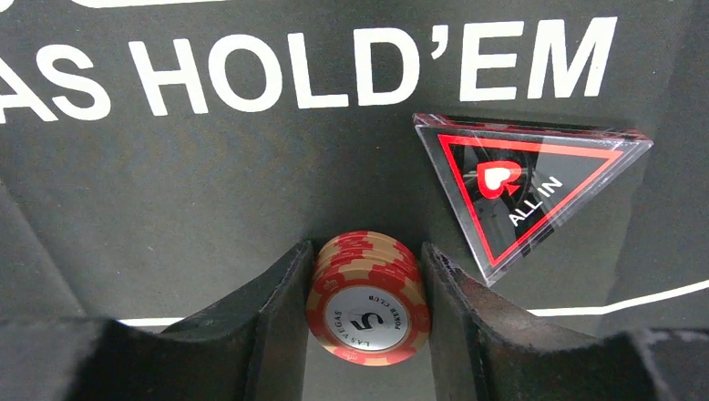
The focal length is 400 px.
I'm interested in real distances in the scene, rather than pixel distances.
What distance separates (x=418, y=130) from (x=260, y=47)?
52 mm

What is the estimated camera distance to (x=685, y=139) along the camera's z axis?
0.396 feet

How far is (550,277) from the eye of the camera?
0.504 ft

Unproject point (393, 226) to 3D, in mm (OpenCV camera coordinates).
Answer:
(14, 9, 144)

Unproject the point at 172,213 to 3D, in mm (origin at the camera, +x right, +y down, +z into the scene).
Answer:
(-66, 5, 146)

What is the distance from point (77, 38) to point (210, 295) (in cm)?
10.2

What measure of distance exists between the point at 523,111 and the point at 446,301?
0.216 ft

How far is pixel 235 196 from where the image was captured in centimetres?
14.1

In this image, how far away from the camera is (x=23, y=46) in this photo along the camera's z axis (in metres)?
0.117

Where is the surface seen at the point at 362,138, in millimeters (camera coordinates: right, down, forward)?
(3, -20, 127)

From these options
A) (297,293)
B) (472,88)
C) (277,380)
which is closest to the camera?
(277,380)

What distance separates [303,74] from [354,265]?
2.32 inches

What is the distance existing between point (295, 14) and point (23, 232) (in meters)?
0.135

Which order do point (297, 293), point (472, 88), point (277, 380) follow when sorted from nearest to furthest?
point (277, 380), point (297, 293), point (472, 88)

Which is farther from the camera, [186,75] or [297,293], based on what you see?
[186,75]

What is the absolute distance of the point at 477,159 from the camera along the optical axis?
4.80 inches

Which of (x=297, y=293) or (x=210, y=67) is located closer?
(x=297, y=293)

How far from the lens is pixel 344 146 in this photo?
0.421ft

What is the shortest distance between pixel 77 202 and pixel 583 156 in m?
0.174

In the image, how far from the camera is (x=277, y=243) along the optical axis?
15.1cm

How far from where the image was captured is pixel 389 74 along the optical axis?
0.115m

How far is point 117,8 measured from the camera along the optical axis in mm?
110
